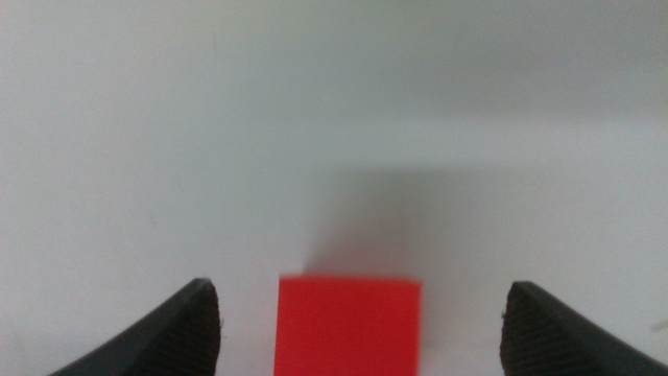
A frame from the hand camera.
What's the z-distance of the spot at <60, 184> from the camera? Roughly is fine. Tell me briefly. The spot at <60, 184> lies at roughly 0.22 metres from the camera.
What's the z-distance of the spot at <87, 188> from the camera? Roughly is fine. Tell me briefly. The spot at <87, 188> lies at roughly 0.22 metres from the camera.
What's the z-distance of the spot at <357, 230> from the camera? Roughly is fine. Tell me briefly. The spot at <357, 230> lies at roughly 0.21 metres from the camera.
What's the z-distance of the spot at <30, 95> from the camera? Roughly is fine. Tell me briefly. The spot at <30, 95> lies at roughly 0.23 metres from the camera.
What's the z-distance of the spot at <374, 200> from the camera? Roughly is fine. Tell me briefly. The spot at <374, 200> lies at roughly 0.21 metres from the camera.
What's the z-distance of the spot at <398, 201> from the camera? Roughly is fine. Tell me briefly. The spot at <398, 201> lies at roughly 0.21 metres from the camera.
